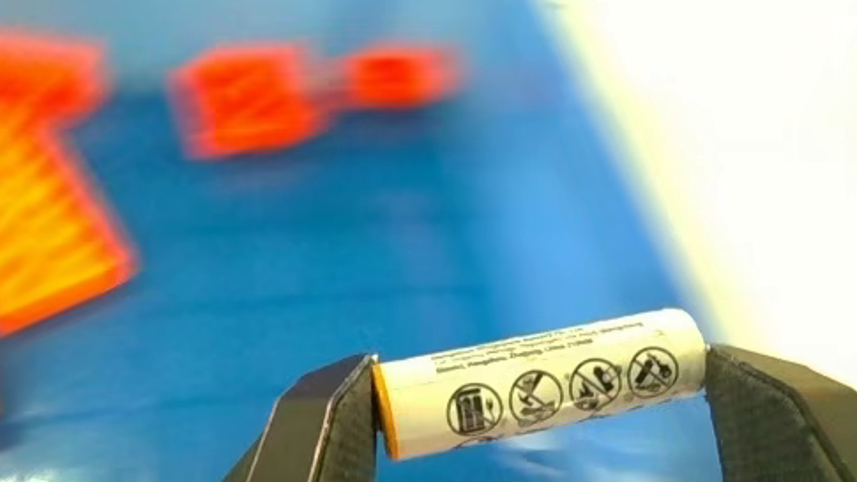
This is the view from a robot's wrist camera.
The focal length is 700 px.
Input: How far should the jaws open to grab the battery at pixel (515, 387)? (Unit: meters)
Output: 0.014 m
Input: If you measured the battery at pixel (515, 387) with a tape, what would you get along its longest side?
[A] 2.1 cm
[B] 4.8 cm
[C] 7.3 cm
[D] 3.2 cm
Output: B
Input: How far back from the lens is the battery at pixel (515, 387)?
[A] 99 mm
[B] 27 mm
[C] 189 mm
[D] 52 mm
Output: A
